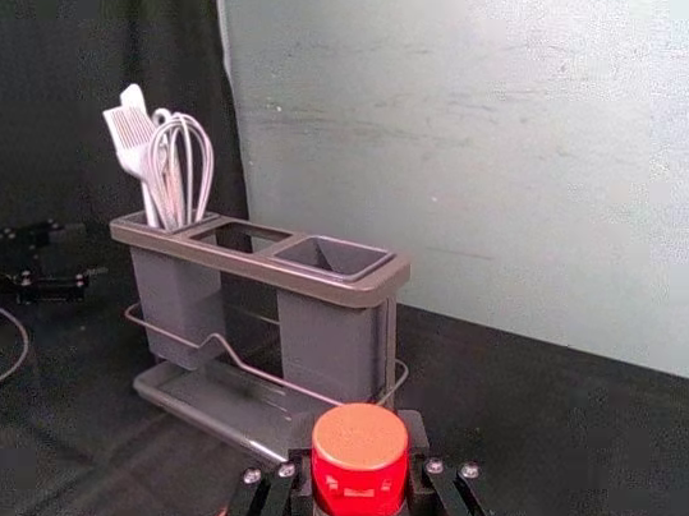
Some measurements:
Prompt: Is distance camera to the spot at pixel (73, 413) smaller than 270 millimetres?
Response: no

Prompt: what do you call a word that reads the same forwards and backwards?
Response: A palindrome

Prompt: Is the spot at pixel (230, 102) more in the foreground than the spot at pixel (549, 90)?
Response: no

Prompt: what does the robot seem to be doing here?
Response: It seems to be holding a red cylindrical object near a utensil holder, perhaps to place it.

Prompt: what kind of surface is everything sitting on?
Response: A black, cloth-like surface

Prompt: Estimate depth: the red cap seen at (359, 461). Answer in mm. Roughly is fine.
Response: Its depth is about 125 millimetres.

Prompt: please estimate depth for the spot at pixel (430, 193)
Answer in mm. Roughly is fine.
Response: 844 millimetres from the camera.

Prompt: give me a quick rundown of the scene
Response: A gray utensil rack stands on a dark surface, with a whisk and a brush in its left bin and the right bin looking empty. A red cylindrical object is at the gripper in the foreground. Behind are a pale gray panel and dark fabric.

